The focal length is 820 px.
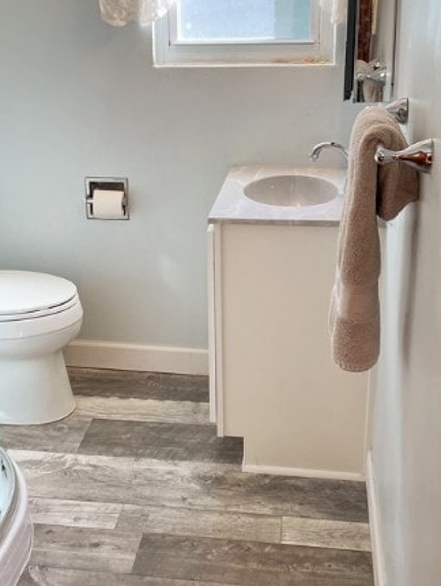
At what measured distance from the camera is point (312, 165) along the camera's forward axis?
113 inches

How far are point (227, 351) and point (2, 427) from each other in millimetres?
930

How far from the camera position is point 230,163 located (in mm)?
2930

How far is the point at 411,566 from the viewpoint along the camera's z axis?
1478 mm

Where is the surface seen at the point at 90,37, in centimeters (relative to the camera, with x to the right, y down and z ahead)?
(-46, -90, 284)

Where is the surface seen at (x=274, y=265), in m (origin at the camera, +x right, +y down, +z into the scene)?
(0.15, -0.08, 2.38)

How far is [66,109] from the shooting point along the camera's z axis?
2950mm

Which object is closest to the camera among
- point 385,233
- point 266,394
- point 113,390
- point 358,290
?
point 358,290

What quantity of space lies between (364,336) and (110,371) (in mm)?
1833

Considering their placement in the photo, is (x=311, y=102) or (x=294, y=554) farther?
(x=311, y=102)

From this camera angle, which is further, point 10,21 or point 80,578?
point 10,21

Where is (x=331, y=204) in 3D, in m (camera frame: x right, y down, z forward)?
(0.33, -0.26, 2.47)

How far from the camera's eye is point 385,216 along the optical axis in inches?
58.9

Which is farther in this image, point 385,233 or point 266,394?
point 266,394

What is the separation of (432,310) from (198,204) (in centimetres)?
182

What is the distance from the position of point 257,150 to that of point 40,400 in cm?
117

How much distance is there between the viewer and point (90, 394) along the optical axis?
3.09 m

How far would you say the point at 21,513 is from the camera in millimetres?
2199

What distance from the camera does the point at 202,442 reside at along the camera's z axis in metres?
2.79

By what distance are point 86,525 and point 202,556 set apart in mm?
359

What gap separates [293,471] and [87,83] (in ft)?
4.95

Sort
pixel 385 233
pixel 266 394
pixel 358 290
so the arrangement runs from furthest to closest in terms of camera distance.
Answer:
pixel 266 394
pixel 385 233
pixel 358 290

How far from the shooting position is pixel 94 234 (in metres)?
3.12
